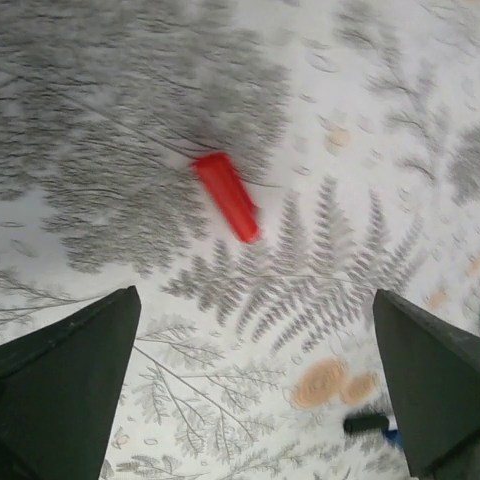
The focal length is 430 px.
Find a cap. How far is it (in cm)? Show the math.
Pixel: (227, 197)
Endpoints: (216, 205), (245, 188)
Size in the image = √((245 − 216)² + (205 − 188)²) = 34 px
Real size ≈ 1.4 cm
Depth = focal length × real size ÷ size in the image = 430 × 1.4 ÷ 34 = 17.7 cm
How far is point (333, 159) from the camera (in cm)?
19.0
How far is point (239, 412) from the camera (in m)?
0.246
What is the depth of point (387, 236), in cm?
23.2
